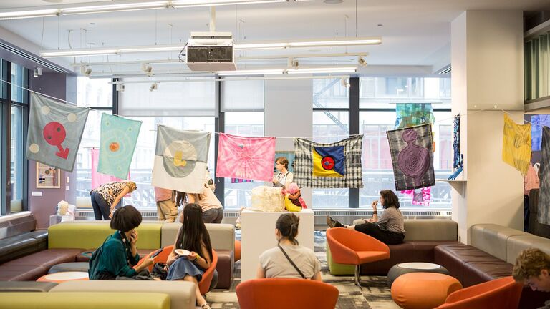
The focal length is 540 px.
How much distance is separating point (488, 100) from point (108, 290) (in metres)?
6.10

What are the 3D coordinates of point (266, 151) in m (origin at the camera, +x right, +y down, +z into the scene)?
(-0.14, -0.04, 9.04)

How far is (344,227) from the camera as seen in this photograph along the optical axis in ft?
27.4

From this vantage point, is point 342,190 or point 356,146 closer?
point 356,146

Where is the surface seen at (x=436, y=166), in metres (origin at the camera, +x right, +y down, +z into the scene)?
(3.93, 0.29, 13.12)

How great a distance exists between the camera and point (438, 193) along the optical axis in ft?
42.9

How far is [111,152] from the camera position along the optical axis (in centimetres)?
779

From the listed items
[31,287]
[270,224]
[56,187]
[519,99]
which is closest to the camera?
[31,287]

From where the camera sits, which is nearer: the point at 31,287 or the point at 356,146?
the point at 31,287

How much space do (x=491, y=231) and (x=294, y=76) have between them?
261 inches

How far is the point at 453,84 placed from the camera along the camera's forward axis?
27.5 feet

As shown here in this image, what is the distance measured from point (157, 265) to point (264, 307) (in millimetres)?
1640

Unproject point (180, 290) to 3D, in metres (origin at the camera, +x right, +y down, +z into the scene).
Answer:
(-0.68, 0.98, 3.86)

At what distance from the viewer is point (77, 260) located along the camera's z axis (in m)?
6.83

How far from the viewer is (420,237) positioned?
8.02 meters

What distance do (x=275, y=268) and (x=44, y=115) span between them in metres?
4.38

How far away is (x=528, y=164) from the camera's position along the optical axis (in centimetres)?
721

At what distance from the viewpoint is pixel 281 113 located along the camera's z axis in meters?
12.5

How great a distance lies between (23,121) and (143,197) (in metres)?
3.25

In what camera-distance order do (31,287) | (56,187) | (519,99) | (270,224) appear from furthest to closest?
(56,187), (519,99), (270,224), (31,287)

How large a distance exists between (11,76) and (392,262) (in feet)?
28.8

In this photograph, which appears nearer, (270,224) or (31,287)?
(31,287)

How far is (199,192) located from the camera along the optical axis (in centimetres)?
780
